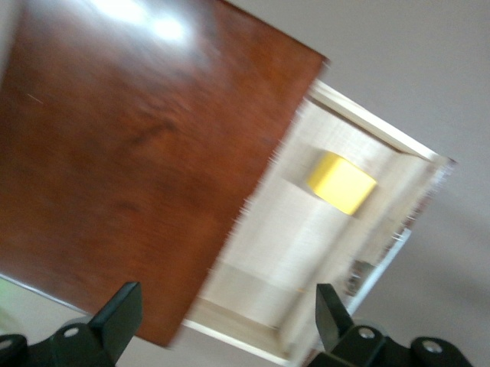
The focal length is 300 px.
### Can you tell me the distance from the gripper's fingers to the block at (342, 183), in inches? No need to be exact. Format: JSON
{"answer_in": 8}

